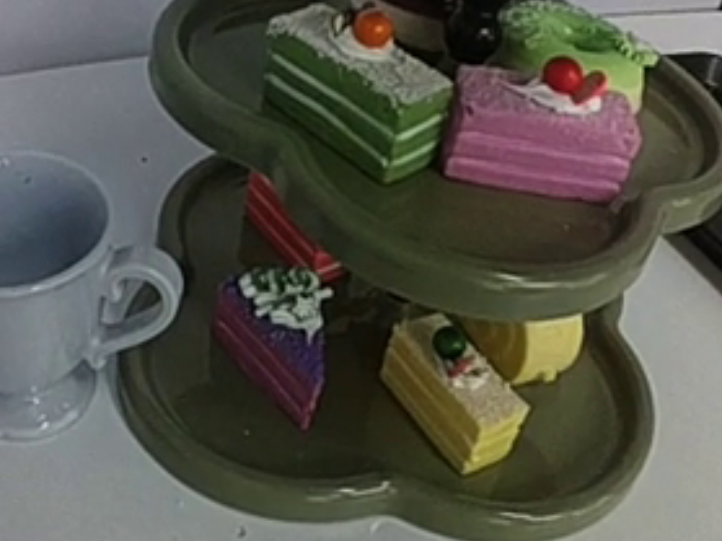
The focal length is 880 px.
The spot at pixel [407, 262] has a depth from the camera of 26.2 cm.
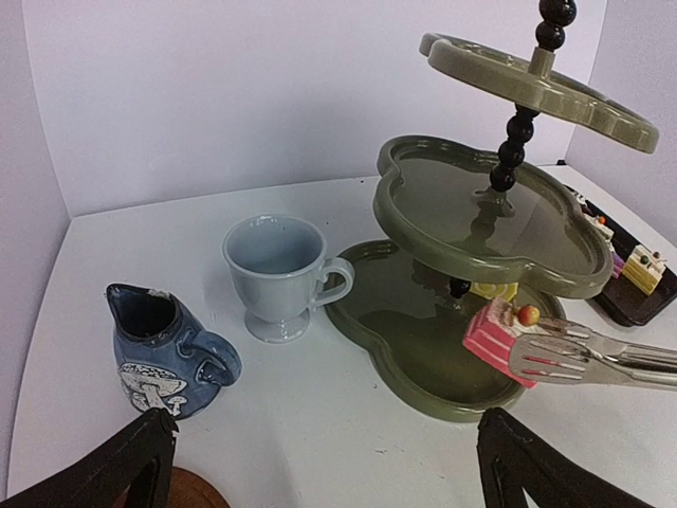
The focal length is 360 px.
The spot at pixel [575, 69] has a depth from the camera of 64.8 cm.
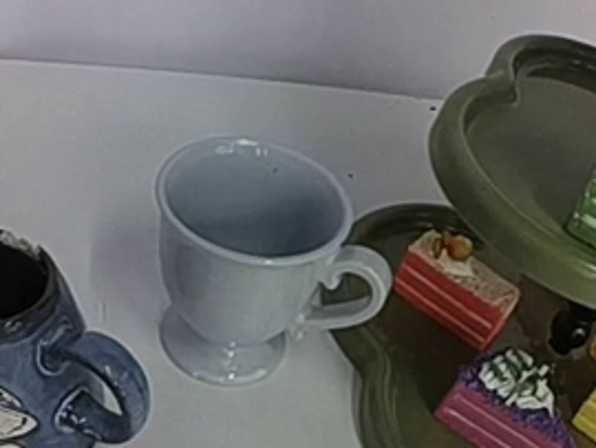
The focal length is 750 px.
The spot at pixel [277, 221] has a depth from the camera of 36.1 cm.
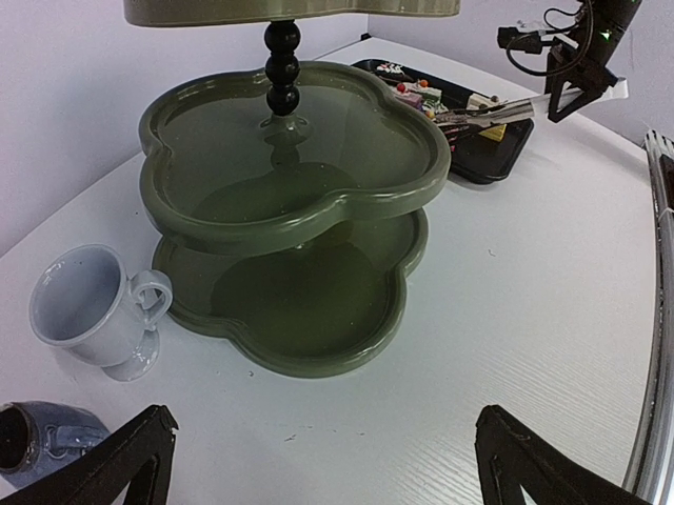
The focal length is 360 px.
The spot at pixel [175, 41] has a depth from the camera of 44.1 cm.
